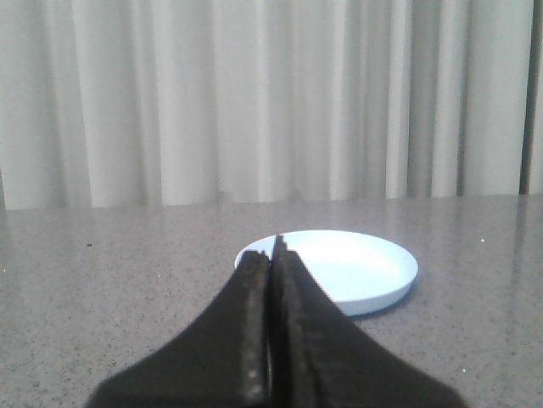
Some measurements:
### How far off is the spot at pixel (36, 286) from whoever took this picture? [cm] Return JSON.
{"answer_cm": 43.5}

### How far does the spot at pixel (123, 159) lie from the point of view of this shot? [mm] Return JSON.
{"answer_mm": 749}

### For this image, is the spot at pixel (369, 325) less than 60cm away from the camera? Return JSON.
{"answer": true}

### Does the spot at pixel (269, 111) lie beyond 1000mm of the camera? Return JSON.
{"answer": false}

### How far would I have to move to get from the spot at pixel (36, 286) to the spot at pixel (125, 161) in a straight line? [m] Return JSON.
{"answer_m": 0.349}

